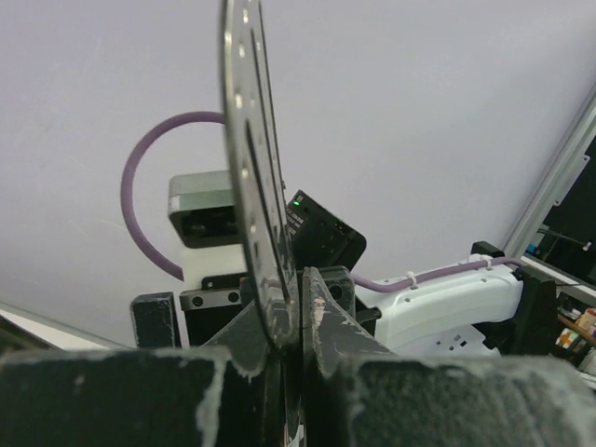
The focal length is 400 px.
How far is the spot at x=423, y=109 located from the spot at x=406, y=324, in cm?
43.5 centimeters

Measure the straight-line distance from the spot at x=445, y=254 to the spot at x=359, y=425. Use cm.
76.3 centimeters

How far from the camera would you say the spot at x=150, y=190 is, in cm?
68.0 centimeters

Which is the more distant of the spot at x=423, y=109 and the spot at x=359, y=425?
The spot at x=423, y=109

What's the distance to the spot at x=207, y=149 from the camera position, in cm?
67.0 centimeters

